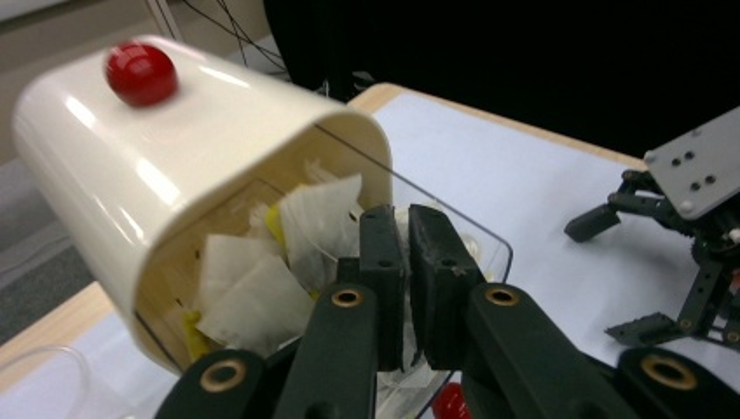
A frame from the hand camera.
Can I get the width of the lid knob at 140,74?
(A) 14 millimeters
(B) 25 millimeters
(B)
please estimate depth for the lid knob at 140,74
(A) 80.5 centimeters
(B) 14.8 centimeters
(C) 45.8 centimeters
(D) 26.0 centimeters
(B)
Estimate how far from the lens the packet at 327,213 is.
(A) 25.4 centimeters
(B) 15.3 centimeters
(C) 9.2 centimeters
(B)
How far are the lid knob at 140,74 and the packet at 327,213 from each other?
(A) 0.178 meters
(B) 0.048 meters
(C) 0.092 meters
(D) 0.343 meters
(C)
